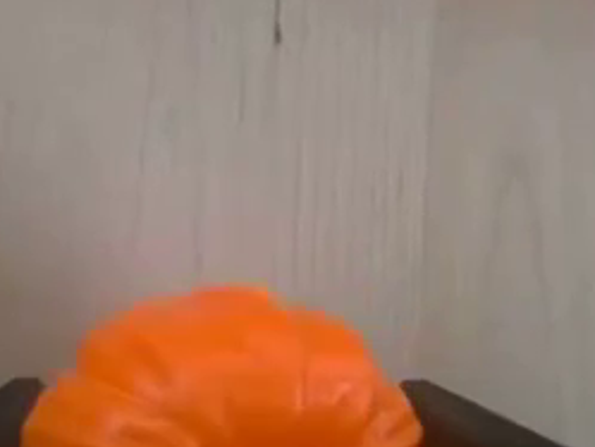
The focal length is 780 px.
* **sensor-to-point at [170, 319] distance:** 3.6 inches
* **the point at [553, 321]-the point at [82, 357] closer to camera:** the point at [82, 357]
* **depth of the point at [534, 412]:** 5.4 inches
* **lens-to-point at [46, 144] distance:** 4.6 inches
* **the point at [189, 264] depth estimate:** 4.8 inches
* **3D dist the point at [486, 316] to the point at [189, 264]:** 2.0 inches
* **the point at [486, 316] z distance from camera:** 5.4 inches
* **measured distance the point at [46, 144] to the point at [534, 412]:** 3.6 inches
